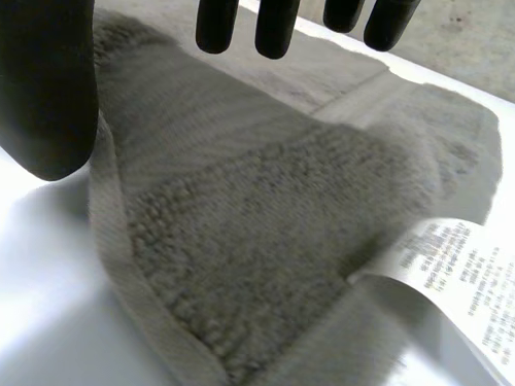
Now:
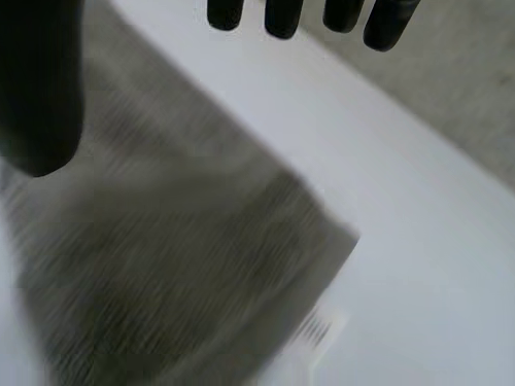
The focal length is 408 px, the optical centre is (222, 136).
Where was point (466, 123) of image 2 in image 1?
out of view
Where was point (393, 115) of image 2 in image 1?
out of view
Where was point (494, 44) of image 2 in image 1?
out of view
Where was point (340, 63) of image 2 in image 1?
[441, 75]
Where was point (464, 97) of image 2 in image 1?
out of view
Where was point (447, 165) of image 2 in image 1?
out of view
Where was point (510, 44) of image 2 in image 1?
out of view
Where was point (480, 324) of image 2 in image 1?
out of view
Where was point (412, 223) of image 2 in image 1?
out of view
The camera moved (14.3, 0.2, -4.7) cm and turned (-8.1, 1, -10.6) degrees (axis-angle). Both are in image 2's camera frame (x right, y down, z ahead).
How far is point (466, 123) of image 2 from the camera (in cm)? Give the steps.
Match in image 1: out of view, so can't triangulate
Depth ≈ 56.0 cm
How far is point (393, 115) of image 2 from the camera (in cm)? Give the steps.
Match in image 1: out of view, so can't triangulate
Depth ≈ 56.1 cm
